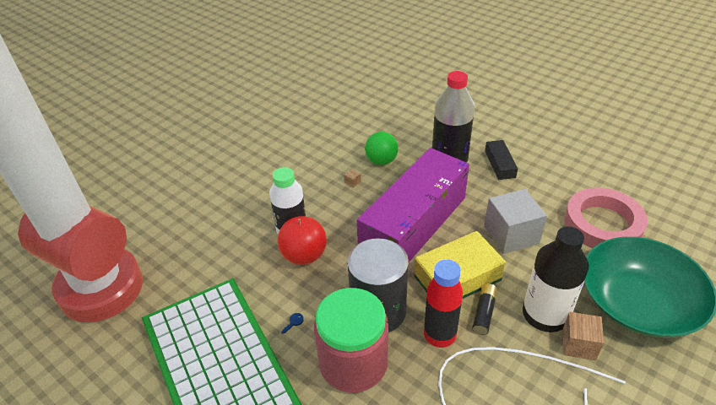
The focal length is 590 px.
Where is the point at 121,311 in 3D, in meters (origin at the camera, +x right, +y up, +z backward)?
(-0.321, -0.148, -0.800)

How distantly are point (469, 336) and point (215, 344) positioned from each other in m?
0.323

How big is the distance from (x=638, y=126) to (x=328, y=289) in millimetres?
658

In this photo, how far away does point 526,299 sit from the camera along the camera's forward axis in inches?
30.08

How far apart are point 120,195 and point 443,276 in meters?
0.588

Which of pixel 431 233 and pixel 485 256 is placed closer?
pixel 485 256

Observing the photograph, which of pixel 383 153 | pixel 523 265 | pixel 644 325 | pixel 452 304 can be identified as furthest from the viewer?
pixel 383 153

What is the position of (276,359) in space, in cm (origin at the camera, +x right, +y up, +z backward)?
(-10.1, -19.4, -72.8)

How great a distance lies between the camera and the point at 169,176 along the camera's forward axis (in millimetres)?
1007

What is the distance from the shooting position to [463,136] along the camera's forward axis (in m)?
0.936

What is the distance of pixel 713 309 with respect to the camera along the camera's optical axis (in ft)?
2.402

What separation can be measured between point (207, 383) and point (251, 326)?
0.296 feet

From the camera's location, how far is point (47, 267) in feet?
2.842

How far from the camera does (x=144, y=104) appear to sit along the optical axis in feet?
3.838

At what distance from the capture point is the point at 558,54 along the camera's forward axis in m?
1.260

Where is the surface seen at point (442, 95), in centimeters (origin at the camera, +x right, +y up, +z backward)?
(13.1, 16.5, -91.3)

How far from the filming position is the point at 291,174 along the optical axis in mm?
835

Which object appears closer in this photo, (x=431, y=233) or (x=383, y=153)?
(x=431, y=233)

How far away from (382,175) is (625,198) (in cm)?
38.0

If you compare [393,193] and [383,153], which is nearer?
[393,193]

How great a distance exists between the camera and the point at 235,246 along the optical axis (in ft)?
2.905

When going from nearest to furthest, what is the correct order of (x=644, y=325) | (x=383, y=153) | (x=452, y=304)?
1. (x=452, y=304)
2. (x=644, y=325)
3. (x=383, y=153)

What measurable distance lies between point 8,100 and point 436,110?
58.1cm
